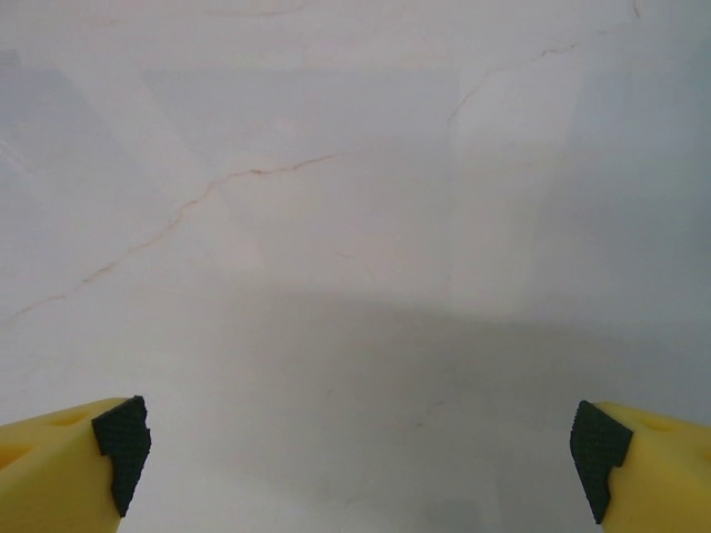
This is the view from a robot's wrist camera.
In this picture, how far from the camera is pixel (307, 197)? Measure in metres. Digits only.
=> 0.23
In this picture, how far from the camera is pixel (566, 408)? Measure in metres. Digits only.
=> 0.16
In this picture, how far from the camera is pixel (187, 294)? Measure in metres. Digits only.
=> 0.21
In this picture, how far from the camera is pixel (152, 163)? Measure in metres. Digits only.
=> 0.27
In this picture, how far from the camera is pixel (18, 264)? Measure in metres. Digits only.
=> 0.24
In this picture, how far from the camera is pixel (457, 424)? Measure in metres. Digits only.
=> 0.16
